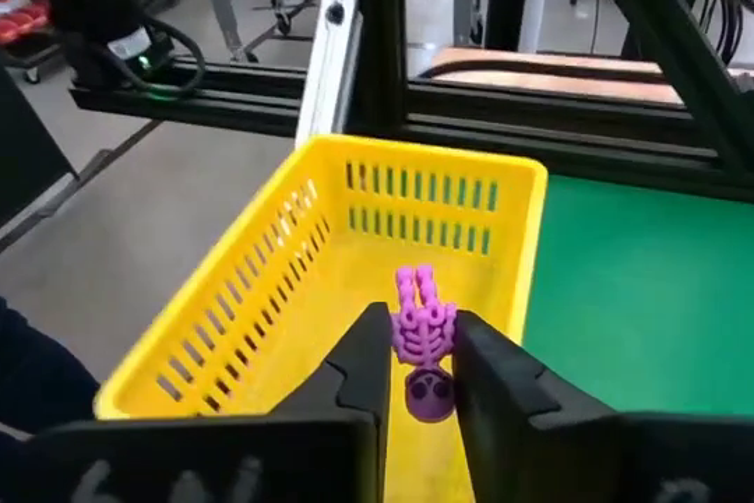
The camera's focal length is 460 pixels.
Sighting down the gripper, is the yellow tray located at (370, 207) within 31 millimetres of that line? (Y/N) Y
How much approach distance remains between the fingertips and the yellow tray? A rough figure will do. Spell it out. one hundred nineteen millimetres
